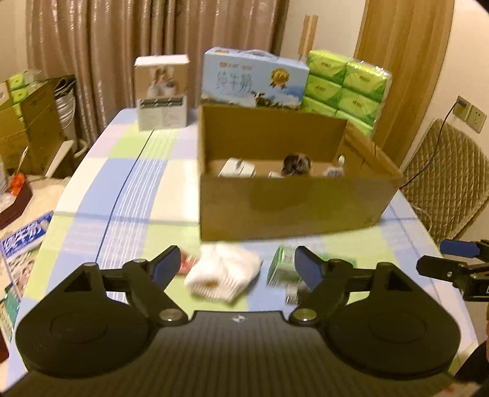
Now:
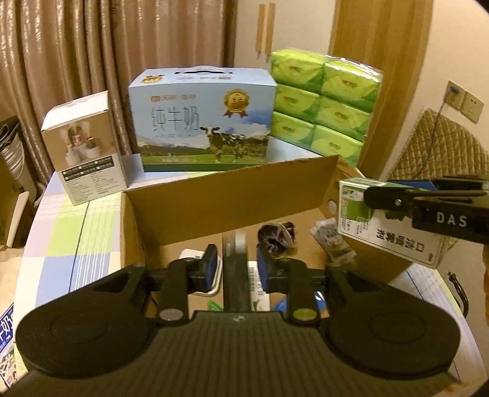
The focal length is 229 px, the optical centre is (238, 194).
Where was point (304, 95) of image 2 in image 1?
[330, 85]
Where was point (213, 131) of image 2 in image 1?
[260, 96]
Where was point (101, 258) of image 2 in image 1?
[160, 162]
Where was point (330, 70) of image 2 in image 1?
[351, 68]
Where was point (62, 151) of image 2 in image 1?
[147, 84]
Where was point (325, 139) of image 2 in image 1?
hidden
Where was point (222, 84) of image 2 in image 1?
[272, 63]
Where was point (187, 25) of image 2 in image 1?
[241, 24]
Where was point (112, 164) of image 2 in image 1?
[180, 104]
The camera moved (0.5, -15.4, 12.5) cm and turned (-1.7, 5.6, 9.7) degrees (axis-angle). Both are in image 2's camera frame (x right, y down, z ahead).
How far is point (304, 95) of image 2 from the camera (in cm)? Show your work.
In image 1: (330, 85)
Lens distortion: too large to triangulate
Estimated depth ≈ 48.8 cm
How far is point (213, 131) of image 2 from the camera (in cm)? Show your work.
In image 1: (260, 96)
Lens distortion: too large to triangulate
Estimated depth ≈ 42.5 cm
